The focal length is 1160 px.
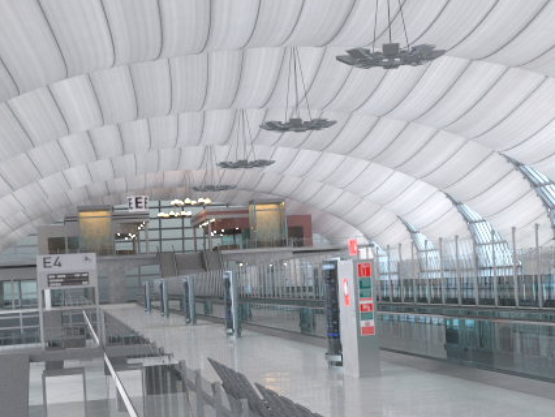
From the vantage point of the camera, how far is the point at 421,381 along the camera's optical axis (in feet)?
53.6

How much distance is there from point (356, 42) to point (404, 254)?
1126 inches

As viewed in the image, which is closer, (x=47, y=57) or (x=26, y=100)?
(x=47, y=57)

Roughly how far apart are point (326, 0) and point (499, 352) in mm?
33403

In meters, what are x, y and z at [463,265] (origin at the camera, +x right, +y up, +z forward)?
(3.40, -1.04, 20.98)

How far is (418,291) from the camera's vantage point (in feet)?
78.2

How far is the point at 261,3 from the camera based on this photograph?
1825 inches

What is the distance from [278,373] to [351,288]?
8.29ft

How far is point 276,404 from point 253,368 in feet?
45.3

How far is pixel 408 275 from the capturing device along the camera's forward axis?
24550mm

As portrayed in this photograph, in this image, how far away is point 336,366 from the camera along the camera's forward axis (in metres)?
19.2

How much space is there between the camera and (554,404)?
1257cm

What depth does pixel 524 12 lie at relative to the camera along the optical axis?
157 feet

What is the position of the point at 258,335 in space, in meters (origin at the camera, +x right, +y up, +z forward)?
(-0.53, -3.64, 33.14)

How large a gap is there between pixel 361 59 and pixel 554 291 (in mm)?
25531

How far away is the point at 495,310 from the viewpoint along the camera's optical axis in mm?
18589

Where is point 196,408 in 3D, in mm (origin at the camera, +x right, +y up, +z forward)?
(-488, -1208, 7009)

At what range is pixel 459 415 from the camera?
1226 cm

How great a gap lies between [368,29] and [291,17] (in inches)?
150
